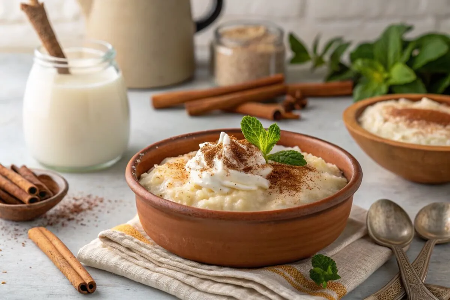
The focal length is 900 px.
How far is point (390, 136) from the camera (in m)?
0.66
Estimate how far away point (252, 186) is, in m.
0.53
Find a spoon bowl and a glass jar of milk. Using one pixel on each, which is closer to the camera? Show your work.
Spoon bowl: pixel (389, 224), depth ≈ 58.0 cm
Glass jar of milk: pixel (77, 108), depth ≈ 66.7 cm
Depths: 58.0 < 66.7
Answer: spoon bowl
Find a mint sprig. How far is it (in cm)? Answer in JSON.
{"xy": [269, 141], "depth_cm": 56.6}
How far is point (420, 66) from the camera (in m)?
0.80
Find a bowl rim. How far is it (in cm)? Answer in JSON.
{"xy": [240, 214], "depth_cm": 50.6}
